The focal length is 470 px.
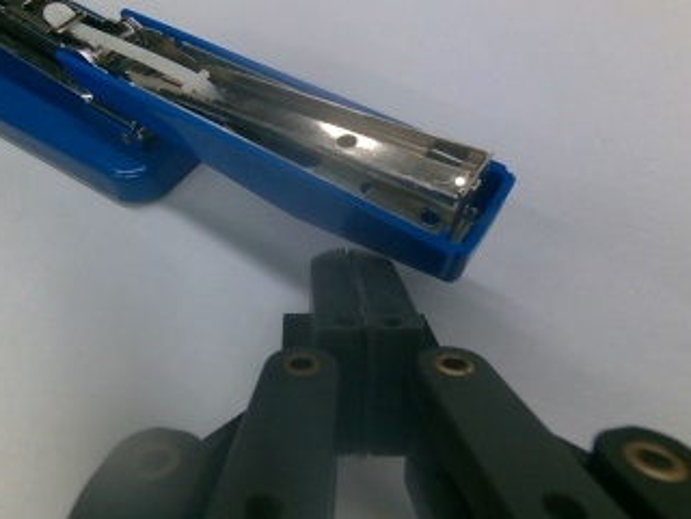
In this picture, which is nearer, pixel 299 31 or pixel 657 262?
pixel 657 262

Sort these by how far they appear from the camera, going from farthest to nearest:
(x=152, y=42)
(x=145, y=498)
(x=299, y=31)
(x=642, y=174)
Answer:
(x=299, y=31), (x=642, y=174), (x=152, y=42), (x=145, y=498)

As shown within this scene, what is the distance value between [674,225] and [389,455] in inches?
4.24

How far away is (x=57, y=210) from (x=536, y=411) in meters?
0.13

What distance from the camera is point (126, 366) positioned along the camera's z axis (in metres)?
0.10

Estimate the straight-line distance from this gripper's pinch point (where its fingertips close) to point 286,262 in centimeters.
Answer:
1.8

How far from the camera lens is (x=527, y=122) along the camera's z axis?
153mm

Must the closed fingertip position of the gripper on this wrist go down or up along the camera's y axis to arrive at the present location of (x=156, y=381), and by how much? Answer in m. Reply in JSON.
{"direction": "down", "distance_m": 0.021}

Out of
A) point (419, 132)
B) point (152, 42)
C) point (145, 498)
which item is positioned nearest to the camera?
point (145, 498)

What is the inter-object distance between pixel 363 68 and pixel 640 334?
0.12m

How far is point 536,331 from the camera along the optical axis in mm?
115

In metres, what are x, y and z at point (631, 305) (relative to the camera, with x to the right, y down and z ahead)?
(0.069, 0.011, 0.120)

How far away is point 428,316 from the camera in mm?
115

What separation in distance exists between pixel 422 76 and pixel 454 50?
19mm

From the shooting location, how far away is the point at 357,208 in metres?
0.09

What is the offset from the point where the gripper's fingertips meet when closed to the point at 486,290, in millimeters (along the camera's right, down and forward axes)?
(36, 1, 7)

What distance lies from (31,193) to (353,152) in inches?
3.93

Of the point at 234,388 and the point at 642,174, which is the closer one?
the point at 234,388

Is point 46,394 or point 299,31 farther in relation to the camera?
point 299,31

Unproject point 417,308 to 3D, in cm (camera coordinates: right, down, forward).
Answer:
(1.7, 1.2, 11.7)

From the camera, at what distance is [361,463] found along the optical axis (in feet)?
0.30

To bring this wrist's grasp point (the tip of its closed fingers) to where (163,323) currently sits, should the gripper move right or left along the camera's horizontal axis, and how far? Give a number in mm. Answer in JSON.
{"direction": "left", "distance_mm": 44}

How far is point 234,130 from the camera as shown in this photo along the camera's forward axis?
0.10 m

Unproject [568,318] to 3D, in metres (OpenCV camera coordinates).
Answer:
(0.053, 0.014, 0.117)

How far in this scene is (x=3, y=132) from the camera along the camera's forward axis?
0.14 meters

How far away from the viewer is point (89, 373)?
103 mm

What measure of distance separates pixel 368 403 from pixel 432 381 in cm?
1.4
